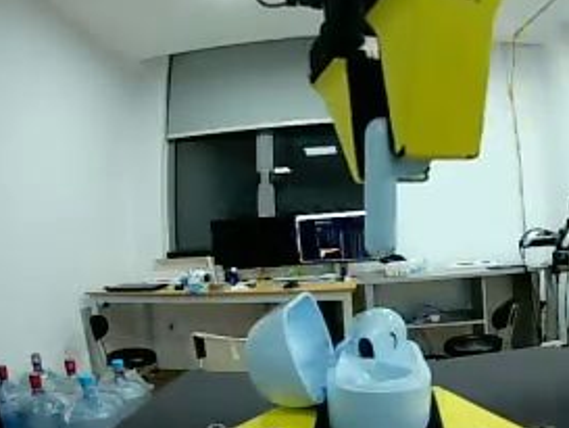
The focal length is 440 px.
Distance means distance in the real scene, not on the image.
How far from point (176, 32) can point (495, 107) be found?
235.5 cm

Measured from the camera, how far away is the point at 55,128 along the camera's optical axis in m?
2.390

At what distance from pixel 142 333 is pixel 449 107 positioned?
10.503 ft

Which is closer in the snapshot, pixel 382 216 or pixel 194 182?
pixel 382 216

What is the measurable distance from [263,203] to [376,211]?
3.094 m

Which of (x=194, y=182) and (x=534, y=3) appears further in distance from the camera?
(x=194, y=182)

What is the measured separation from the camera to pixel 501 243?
2695 mm

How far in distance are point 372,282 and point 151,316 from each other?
1.641m

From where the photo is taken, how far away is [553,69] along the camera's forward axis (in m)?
2.656

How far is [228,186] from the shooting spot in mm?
3258

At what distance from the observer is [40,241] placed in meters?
2.219

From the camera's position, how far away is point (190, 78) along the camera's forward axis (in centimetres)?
332.1

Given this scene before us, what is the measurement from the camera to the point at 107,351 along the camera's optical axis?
8.842 feet

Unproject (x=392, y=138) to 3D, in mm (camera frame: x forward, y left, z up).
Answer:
(92, -23, 16)

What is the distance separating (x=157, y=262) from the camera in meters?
3.173

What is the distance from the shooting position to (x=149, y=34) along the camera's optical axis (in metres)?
2.881

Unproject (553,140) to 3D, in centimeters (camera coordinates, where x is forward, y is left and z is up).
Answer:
(267.2, -188.6, 54.4)

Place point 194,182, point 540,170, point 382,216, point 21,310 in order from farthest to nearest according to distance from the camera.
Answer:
1. point 194,182
2. point 540,170
3. point 21,310
4. point 382,216

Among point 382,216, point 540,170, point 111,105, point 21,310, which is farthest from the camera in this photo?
point 111,105

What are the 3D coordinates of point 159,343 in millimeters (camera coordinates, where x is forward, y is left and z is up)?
(2999, 932, -909)

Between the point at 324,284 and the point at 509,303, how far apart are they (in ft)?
3.312

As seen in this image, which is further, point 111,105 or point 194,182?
point 194,182

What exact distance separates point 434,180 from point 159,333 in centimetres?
221.6
